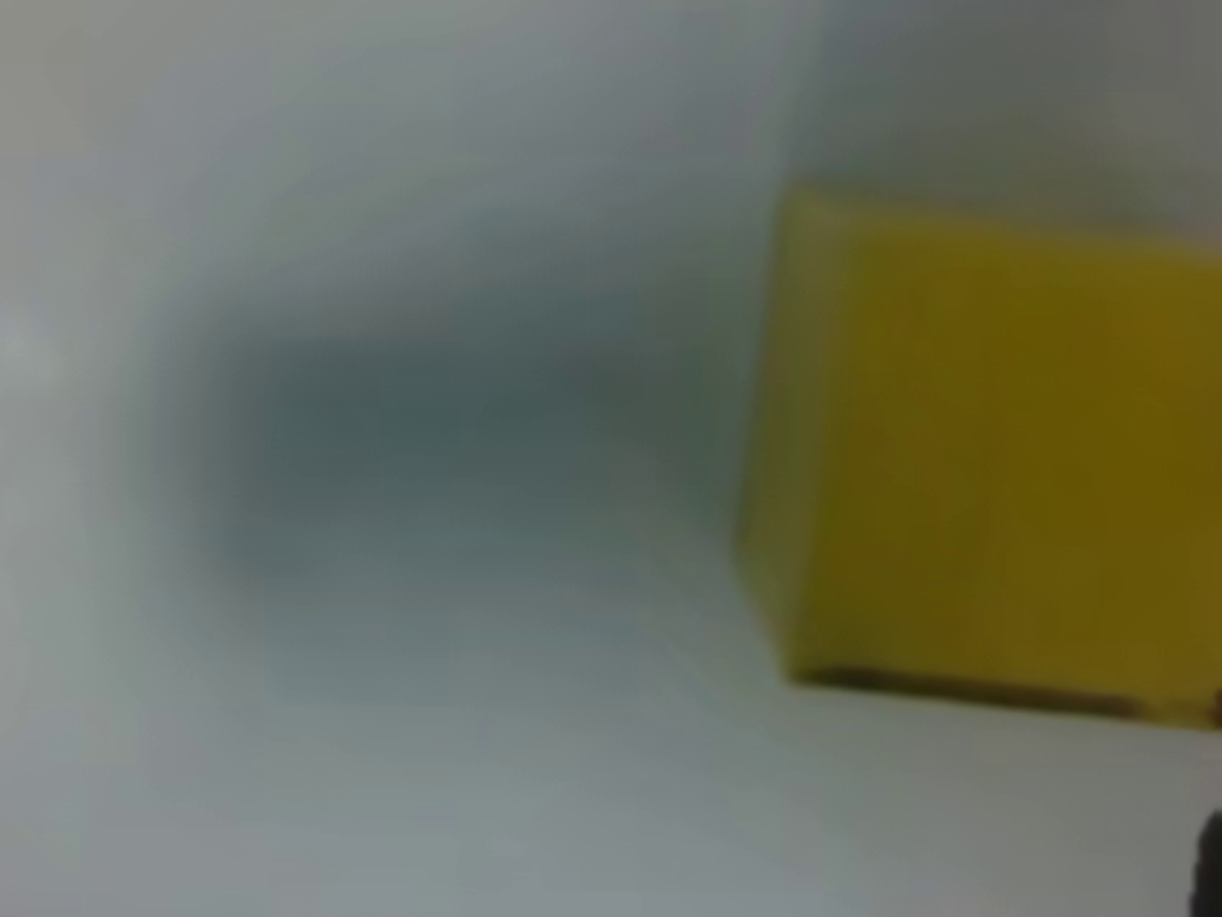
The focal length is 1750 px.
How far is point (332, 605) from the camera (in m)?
0.188
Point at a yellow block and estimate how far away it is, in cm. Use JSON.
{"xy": [1030, 461], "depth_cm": 14.0}
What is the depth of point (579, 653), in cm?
18.9
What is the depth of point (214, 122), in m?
0.179
